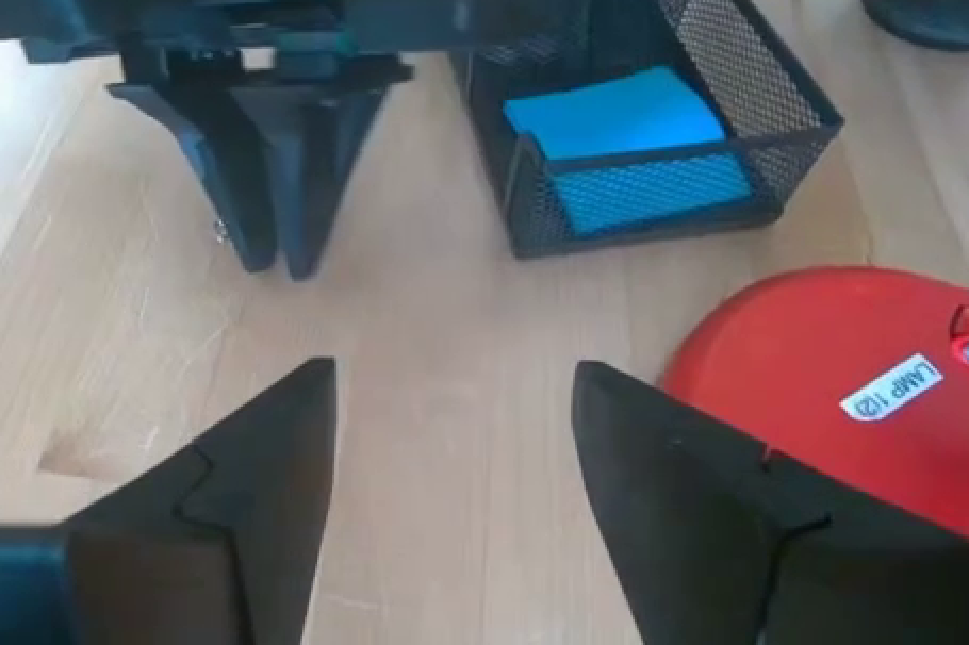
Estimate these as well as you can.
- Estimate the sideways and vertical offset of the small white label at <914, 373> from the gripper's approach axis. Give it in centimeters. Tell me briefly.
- Move the gripper 14.5 cm right and 3.7 cm down.
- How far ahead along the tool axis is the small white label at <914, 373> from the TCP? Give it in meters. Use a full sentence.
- Along where the gripper points, the separation between its tips and the small white label at <914, 373> is 0.087 m.
